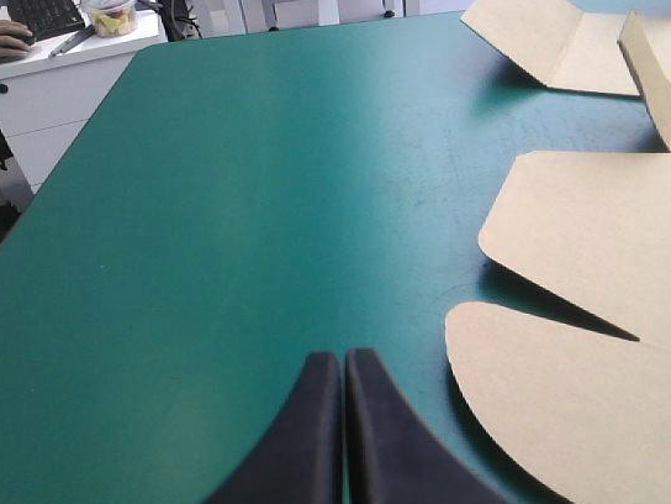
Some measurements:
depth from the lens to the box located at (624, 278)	36.3 centimetres
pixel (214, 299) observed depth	39.4 centimetres
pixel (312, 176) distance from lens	49.1 centimetres
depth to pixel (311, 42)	70.7 centimetres
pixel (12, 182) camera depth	180.5 centimetres
